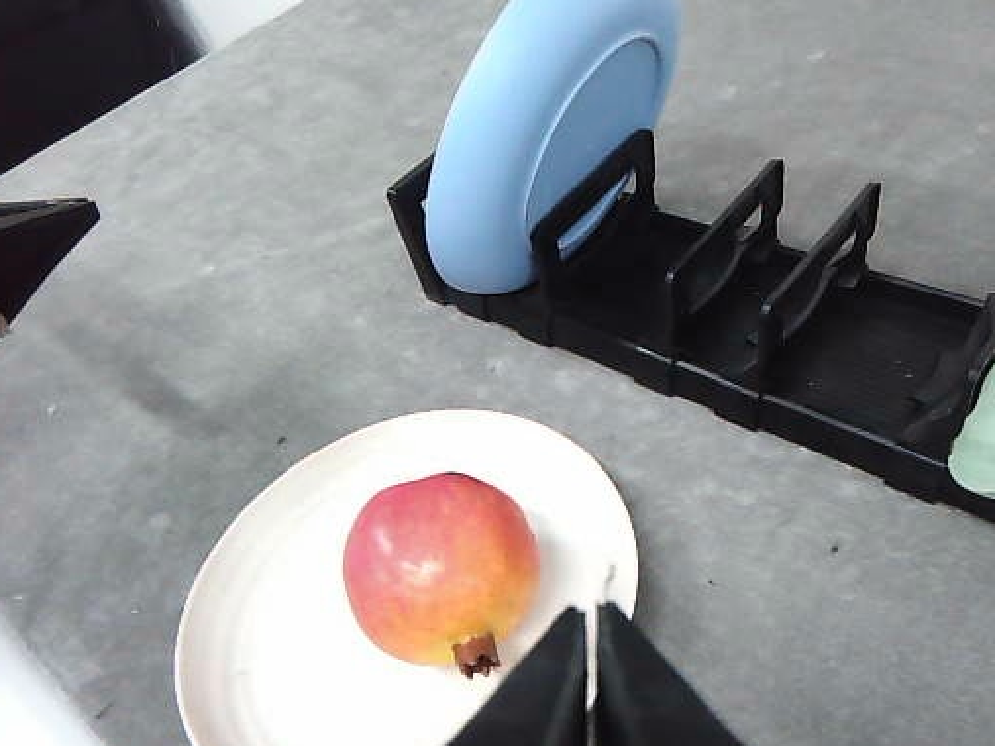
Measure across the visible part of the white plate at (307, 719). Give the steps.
True size: about 20.3 cm
Opposite edges: (192, 743), (581, 450)
Size in the image = sqrt((581 - 192)^2 + (743 - 450)^2) = 487 px
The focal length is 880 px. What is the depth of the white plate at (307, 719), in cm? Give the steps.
Distance from the camera = focal length * true size / size in the image = 880 * 20.3 / 487 = 36.7 cm
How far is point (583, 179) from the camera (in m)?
0.48
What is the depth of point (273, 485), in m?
0.44
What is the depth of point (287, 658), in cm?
39.2
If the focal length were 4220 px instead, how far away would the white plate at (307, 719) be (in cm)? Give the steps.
Distance from the camera = focal length * true size / size in the image = 4220 * 20.3 / 487 = 175.9 cm
